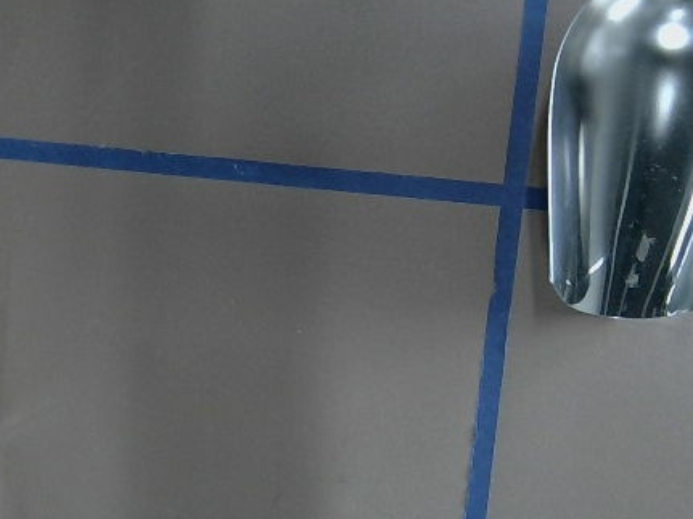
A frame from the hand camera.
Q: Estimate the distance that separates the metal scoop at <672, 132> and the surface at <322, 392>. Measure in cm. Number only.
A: 18.8
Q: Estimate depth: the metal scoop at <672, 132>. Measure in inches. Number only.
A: 12.1
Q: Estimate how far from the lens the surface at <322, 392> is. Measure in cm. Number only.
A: 34.3
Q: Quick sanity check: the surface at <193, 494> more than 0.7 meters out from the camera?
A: no
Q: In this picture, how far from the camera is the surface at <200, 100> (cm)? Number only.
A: 34.3
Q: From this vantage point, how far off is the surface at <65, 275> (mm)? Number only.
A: 348
